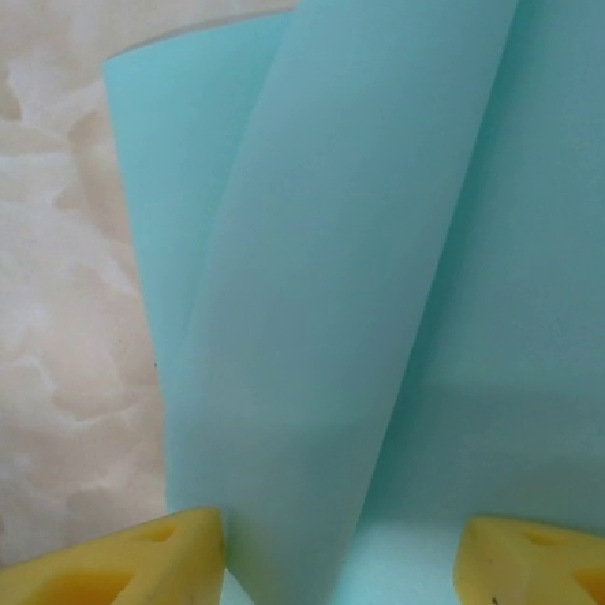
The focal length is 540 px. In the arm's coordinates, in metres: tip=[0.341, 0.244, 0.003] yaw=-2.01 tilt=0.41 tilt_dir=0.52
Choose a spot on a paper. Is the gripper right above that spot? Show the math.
Paper: pixel (299, 152)
Where the gripper would land: (353, 532)
Error right in the image ≈ -0.007 m
Error up in the image ≈ 0.063 m
Image right, in the arm's axes = (cos(yaw), sin(yaw)) = (cos(-2.01), sin(-2.01)) = (-0.425, -0.905)
Image up, in the arm's axes = (-sin(yaw), cos(yaw)) = (0.905, -0.425)
Move = error right × image right + error up × image up = -0.007 × (-0.425, -0.905) + 0.063 × (0.905, -0.425) = (0.060, -0.020) m
Goal = tip + move = (0.341, 0.244) + (0.060, -0.020) = (0.401, 0.224) m
Length of the move = √(0.060² + (-0.020)²) = 0.063 m
Lined up (within 0.02 m)? 0.063 ≥ 0.02, so no
